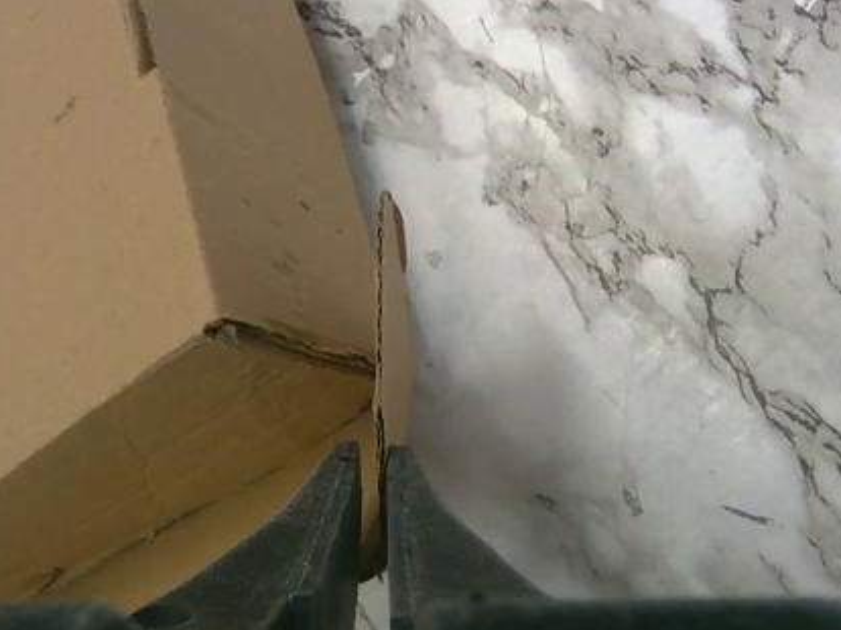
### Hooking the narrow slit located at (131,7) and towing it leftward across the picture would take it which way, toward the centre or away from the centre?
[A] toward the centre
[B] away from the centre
[B] away from the centre

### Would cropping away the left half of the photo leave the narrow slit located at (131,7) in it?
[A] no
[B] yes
[A] no

